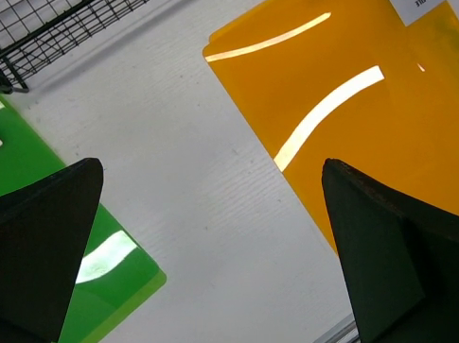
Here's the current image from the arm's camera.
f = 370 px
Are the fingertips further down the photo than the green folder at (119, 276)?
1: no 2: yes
1
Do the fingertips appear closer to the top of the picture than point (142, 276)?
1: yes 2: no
1
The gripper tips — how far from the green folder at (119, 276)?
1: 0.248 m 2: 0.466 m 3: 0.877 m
1
